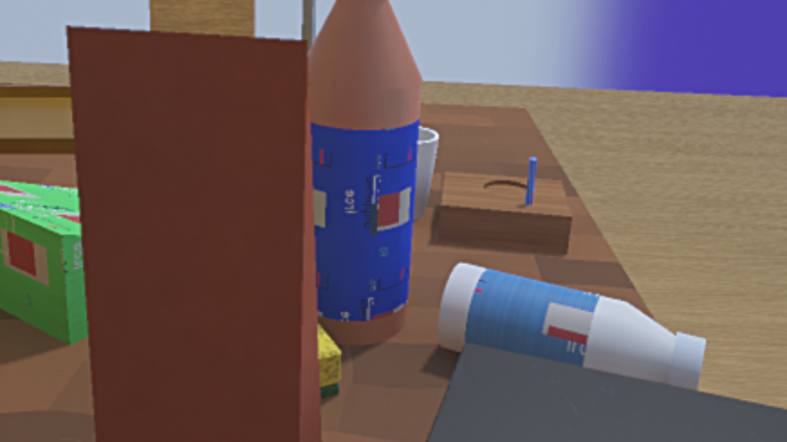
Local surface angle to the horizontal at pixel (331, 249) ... 90°
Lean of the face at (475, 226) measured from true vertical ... 0°
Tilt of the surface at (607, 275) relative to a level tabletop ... 0°
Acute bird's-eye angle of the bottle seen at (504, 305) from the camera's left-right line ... 24°
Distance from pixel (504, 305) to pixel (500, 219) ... 16.0 cm
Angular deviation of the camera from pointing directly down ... 67°
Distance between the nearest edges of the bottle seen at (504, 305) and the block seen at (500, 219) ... 11.1 cm
